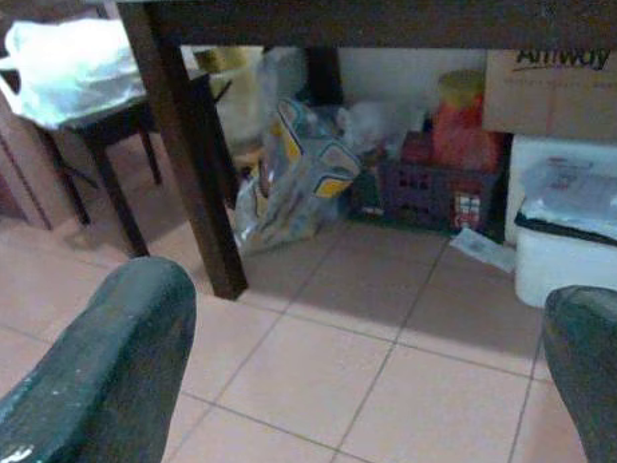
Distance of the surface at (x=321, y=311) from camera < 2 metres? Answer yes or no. Yes
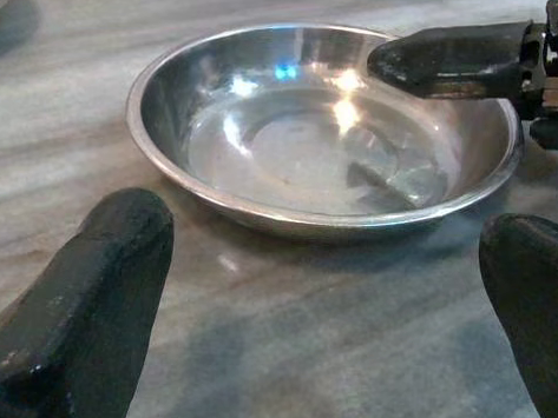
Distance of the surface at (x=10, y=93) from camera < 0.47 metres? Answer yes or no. Yes
